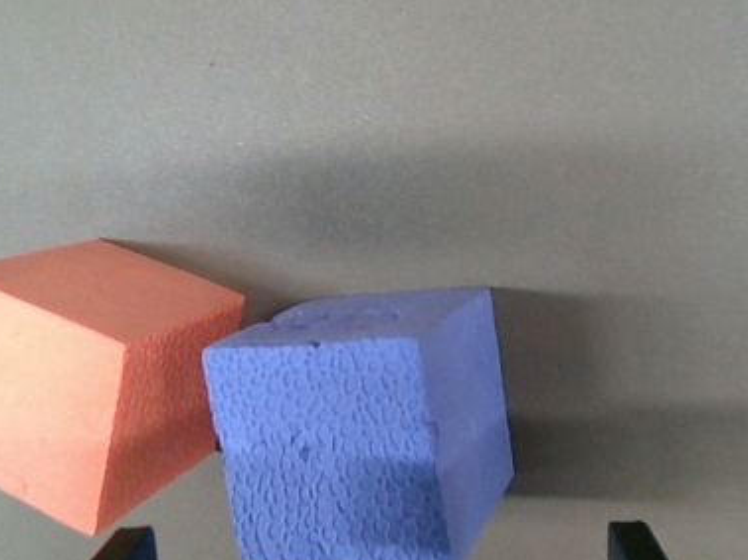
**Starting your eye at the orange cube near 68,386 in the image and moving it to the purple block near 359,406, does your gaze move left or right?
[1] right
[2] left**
[1]

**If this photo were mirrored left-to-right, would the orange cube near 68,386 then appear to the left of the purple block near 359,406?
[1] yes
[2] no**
[2]

